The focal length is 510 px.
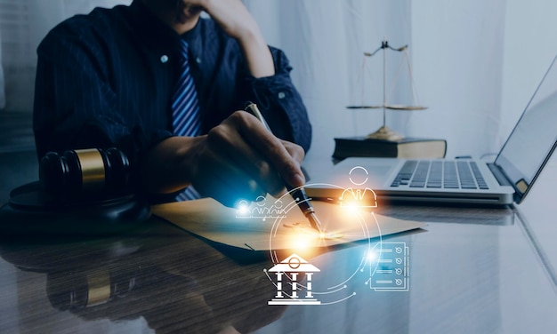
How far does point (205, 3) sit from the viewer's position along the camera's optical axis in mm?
750

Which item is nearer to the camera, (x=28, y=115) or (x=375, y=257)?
(x=375, y=257)

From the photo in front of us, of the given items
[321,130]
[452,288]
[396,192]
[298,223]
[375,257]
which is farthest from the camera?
[321,130]

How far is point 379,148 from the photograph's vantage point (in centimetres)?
89

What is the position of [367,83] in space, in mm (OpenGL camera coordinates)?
(197, 185, -1134)

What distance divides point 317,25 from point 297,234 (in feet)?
2.83

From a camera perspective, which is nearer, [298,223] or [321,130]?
[298,223]

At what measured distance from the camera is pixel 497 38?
1033mm

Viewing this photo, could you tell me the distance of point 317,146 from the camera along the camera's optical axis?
3.69ft

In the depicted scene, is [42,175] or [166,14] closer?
[42,175]

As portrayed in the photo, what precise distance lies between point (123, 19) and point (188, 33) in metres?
0.11

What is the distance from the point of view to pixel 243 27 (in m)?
0.83

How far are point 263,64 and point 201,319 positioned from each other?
673mm

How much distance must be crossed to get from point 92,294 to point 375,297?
0.15 meters

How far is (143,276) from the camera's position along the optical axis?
1.02 ft

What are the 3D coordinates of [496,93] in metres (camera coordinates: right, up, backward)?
(0.45, 0.15, -1.05)

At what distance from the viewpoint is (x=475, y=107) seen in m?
1.06

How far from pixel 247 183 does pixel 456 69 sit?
2.58 ft

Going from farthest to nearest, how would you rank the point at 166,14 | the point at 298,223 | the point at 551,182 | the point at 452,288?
1. the point at 166,14
2. the point at 551,182
3. the point at 298,223
4. the point at 452,288

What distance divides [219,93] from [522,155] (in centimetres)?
51

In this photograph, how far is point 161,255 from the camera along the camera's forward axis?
1.17 feet

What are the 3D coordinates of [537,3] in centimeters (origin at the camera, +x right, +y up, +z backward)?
(50, 32, -99)

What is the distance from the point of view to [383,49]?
107 centimetres
